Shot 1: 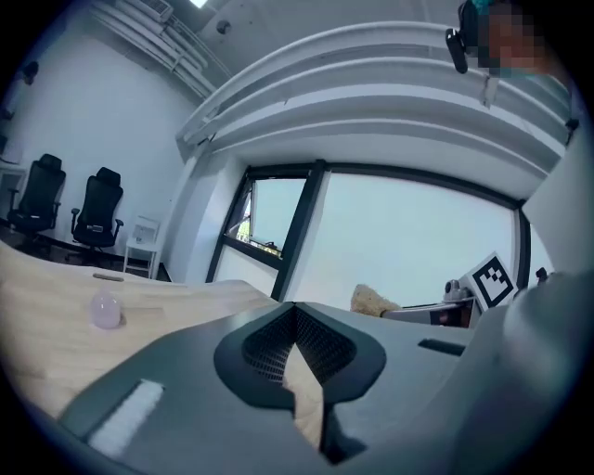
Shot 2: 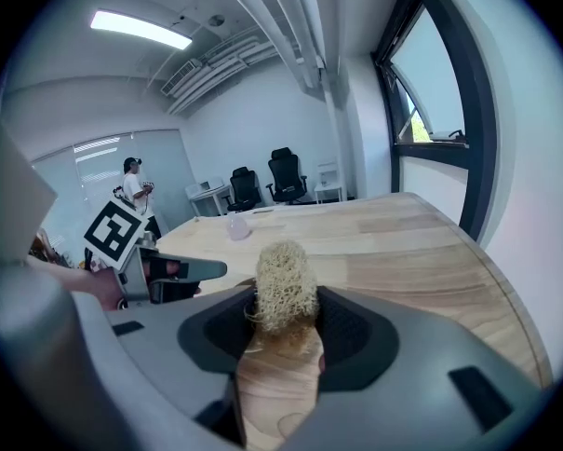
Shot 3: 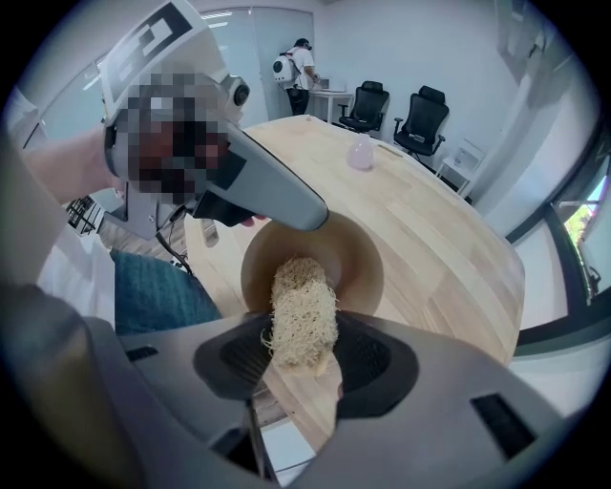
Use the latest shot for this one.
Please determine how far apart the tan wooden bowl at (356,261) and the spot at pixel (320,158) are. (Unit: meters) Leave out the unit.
0.42
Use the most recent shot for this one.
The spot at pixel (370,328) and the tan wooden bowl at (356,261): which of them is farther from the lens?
tan wooden bowl at (356,261)
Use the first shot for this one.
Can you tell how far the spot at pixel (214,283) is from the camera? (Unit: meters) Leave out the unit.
0.63
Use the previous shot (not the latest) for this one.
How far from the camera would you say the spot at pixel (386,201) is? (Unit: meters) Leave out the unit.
0.44
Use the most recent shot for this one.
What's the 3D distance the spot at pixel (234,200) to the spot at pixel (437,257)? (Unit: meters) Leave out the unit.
0.34
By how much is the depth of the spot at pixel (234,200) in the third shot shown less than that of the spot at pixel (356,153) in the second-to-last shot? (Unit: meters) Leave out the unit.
1.30
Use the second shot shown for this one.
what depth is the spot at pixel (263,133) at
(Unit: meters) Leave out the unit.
2.19
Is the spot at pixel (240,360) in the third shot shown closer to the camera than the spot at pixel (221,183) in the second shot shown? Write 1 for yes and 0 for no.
1
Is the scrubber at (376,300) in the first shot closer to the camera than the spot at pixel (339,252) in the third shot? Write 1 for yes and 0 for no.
0
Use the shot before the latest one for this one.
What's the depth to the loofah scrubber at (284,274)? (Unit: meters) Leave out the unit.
0.10
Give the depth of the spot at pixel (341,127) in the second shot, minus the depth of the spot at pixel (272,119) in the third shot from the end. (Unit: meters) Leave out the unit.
0.57
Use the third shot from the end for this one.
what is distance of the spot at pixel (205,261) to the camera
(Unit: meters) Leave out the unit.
1.36
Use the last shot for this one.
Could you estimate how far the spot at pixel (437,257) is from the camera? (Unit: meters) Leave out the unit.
0.23
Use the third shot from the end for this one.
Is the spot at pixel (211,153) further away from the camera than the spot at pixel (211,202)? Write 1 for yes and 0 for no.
1
